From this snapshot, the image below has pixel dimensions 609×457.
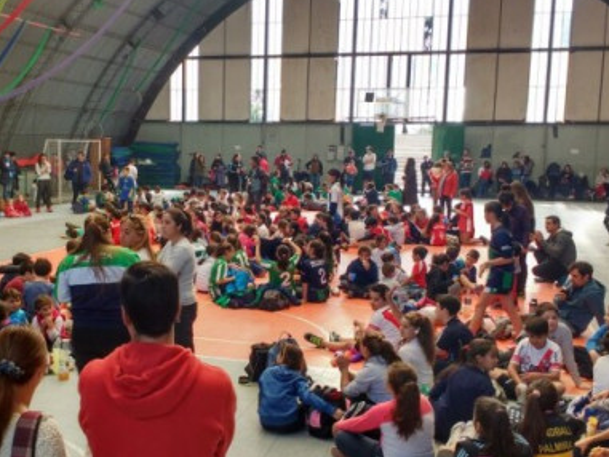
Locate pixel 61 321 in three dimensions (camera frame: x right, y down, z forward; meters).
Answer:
(-2.70, 1.04, 8.31)

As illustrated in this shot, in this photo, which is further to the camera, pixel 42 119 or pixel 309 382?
pixel 42 119

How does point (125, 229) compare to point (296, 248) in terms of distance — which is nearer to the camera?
point (125, 229)

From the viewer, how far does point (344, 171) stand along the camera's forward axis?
29340mm

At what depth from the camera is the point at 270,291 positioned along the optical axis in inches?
443

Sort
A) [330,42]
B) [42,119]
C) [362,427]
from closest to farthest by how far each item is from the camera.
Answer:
1. [362,427]
2. [42,119]
3. [330,42]

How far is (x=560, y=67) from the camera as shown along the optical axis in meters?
31.7

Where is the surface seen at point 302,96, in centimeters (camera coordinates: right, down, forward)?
(-10, -574, 3377)

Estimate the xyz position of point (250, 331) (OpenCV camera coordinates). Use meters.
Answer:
(-0.71, 1.35, 9.97)

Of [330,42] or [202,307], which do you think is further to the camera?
[330,42]

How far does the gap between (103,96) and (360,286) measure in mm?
22052

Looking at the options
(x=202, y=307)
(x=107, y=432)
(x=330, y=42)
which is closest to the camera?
(x=107, y=432)

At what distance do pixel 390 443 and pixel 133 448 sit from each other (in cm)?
330

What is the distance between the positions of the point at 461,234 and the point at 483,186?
13925 millimetres

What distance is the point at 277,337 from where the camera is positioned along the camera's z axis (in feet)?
32.0

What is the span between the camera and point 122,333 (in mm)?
4941

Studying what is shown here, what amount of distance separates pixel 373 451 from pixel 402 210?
13.1 m

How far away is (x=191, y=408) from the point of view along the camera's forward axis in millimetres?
2398

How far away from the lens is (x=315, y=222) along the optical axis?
14.6 metres

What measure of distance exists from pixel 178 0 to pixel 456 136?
40.9 feet

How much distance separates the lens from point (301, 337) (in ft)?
32.1

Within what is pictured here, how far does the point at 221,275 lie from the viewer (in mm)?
11598

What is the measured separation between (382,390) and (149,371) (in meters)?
3.93
